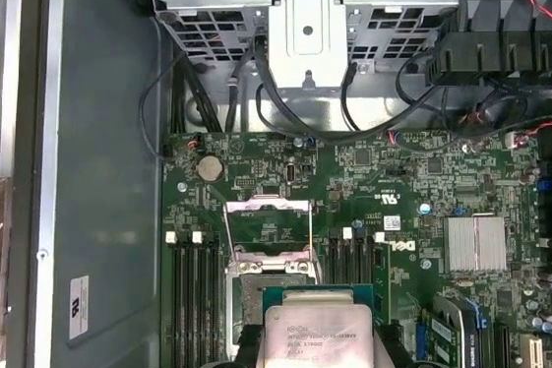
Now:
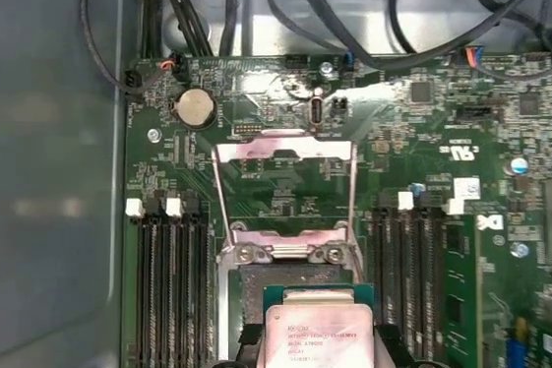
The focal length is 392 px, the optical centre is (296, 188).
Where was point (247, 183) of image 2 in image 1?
[245, 219]
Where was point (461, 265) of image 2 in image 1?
[381, 275]
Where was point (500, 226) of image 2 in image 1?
[413, 248]
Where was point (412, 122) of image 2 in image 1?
[356, 178]
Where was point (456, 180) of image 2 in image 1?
[385, 217]
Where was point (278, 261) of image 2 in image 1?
[266, 271]
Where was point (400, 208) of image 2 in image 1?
[344, 238]
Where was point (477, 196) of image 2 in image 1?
[398, 228]
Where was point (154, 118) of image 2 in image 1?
[182, 175]
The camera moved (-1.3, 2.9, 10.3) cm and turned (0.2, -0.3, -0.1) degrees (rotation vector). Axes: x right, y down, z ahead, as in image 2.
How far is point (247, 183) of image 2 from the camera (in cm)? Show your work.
Match in image 1: (245, 219)
Lens distortion: small
Corrected for the turn = (245, 219) rotated by (-0.2, 0.3, 0.1) degrees = (247, 220)
Shift in y = 220 − 183 = 37 px
Pixels from centre = 220 − 188 = 32 px
Depth = (focal length × move down − pixels from centre × move ahead) / shift = (392 × 2.9 − 32 × 10.3) / 37 = (1136.8 − 329.6) / 37 = 807.2 / 37 = 21.8 cm
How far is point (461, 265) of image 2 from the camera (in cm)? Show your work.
Match in image 1: (381, 275)
Lens distortion: small
Corrected for the turn = (381, 275) rotated by (-0.2, 0.3, 0.1) degrees = (383, 277)
Shift in x = 383 − 461 = -78 px
Pixels from centre = 383 − 296 = 87 px
Depth = (focal length × move right − pixels from centre × move ahead) / shift = (392 × (-1.3) − 87 × 10.3) / (-78) = (-509.6 − 896.1) / (-78) = -1405.7 / (-78) = 18.0 cm
